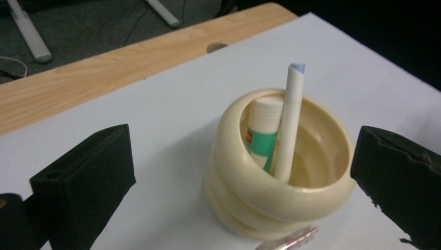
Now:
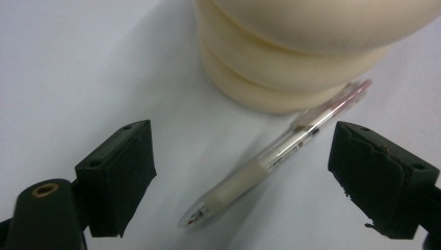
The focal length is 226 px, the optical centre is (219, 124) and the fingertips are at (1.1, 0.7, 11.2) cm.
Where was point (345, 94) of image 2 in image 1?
[298, 235]
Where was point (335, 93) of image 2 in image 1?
[291, 232]
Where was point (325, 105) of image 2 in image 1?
[282, 240]
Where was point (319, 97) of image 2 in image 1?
[278, 233]
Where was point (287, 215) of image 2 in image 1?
out of view
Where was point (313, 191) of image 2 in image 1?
out of view
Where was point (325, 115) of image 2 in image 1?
[282, 247]
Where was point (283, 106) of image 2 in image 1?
[253, 235]
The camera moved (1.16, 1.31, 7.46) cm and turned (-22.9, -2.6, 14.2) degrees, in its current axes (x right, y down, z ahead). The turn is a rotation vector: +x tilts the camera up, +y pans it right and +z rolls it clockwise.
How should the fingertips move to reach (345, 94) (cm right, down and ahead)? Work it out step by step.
In image 1: (298, 235)
Lens distortion: small
Without the rotation = (298, 235) rotated by (22.9, 2.6, -14.2) degrees = (315, 117)
Shift in x = 315 − 345 = -30 px
Pixels from centre = 315 − 219 = 96 px
Depth = (focal length × move right − pixels from centre × move ahead) / shift = (226 × 1.16 − 96 × 7.46) / (-30) = (262.16 − 716.16) / (-30) = -454 / (-30) = 15.1 cm
Right of the camera = (x − centre x) × depth / focal length = (345 − 219) × 15.1 / 226 = 8.4 cm
Down from the camera = (y − centre y) × depth / focal length = (94 − 124) × 15.1 / 226 = -2.0 cm
From the fingertips = (right, down, depth) − fingertips = (8.4, -2.0, 15.1) − (1.1, 0.7, 11.2) = (7.3, -2.7, 3.9) cm
Between the fingers? no
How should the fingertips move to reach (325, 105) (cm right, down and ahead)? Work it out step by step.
In image 1: (282, 240)
Lens distortion: small
Without the rotation = (282, 240) rotated by (22.9, 2.6, -14.2) degrees = (300, 125)
Shift in x = 300 − 325 = -25 px
Pixels from centre = 300 − 219 = 81 px
Depth = (focal length × move right − pixels from centre × move ahead) / shift = (226 × 1.16 − 81 × 7.46) / (-25) = (262.16 − 604.26) / (-25) = -342.1 / (-25) = 13.7 cm
Right of the camera = (x − centre x) × depth / focal length = (325 − 219) × 13.7 / 226 = 6.4 cm
Down from the camera = (y − centre y) × depth / focal length = (105 − 124) × 13.7 / 226 = -1.2 cm
From the fingertips = (right, down, depth) − fingertips = (6.4, -1.2, 13.7) − (1.1, 0.7, 11.2) = (5.3, -1.9, 2.5) cm
Between the fingers? no
